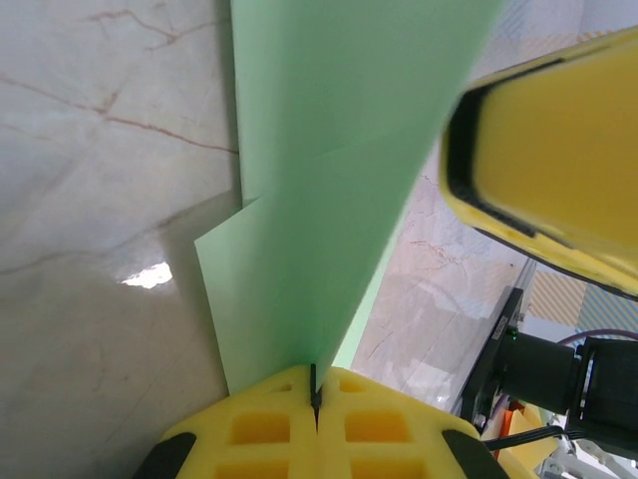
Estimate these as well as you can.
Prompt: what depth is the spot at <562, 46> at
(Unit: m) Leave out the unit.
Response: 0.381

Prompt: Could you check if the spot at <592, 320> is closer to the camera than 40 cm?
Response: No.

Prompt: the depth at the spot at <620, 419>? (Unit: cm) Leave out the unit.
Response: 29.7

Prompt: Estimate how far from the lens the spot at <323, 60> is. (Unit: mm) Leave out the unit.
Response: 66

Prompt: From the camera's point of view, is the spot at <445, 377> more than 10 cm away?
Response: Yes.

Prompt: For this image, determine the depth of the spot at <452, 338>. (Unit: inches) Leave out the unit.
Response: 9.1

